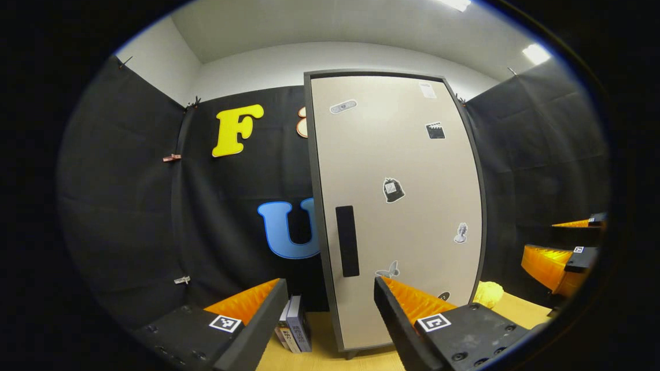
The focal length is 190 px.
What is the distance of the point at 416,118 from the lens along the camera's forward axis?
1.160ft

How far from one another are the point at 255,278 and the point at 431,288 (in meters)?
0.771

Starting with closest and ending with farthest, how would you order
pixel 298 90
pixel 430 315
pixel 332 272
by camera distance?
pixel 430 315 → pixel 332 272 → pixel 298 90

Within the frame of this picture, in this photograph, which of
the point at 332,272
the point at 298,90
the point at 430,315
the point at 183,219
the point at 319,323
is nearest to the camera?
the point at 430,315

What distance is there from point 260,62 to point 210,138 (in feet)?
2.429

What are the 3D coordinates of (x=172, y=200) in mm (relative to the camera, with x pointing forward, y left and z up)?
(696, 810, -79)

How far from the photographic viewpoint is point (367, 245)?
0.325 meters

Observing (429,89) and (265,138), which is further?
(265,138)

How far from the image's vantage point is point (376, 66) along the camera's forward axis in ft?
3.203

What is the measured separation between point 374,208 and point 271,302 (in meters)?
0.270

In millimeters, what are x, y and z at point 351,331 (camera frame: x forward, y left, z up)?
(300, -50, -384)

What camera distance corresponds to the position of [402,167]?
0.342 metres

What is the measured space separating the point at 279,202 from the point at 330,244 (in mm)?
514

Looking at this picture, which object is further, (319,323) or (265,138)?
(265,138)

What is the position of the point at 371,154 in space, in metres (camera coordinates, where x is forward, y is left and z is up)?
(0.346, -0.079, 0.069)

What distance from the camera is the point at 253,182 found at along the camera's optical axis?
2.628ft

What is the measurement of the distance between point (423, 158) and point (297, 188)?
58.2 cm

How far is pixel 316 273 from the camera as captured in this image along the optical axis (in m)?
0.757

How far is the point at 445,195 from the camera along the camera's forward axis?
1.089ft

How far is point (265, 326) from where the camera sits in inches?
2.97

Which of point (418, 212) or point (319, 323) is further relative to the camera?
point (319, 323)

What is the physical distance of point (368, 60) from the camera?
980mm

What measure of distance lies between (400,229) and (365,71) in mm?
421
